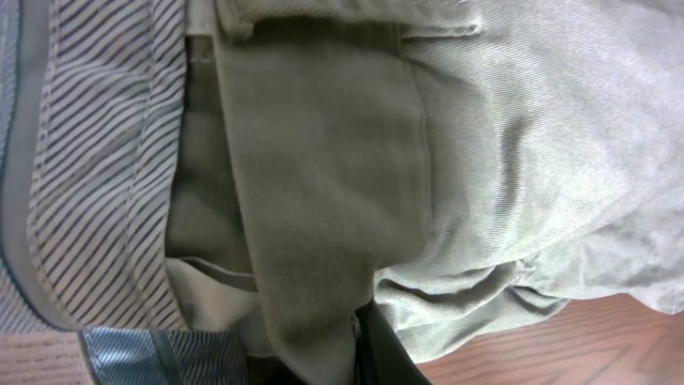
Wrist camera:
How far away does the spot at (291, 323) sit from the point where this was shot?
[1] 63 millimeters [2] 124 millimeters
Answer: [1] 63 millimeters
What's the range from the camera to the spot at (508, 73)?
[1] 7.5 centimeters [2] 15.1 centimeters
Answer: [1] 7.5 centimeters
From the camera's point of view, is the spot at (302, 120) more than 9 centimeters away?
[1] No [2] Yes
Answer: [1] No
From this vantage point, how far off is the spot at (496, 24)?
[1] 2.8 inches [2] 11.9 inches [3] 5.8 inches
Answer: [1] 2.8 inches
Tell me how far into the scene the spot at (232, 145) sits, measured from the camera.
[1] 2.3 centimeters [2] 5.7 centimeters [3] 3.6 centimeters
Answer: [2] 5.7 centimeters
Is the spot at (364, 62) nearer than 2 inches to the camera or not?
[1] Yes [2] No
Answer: [2] No
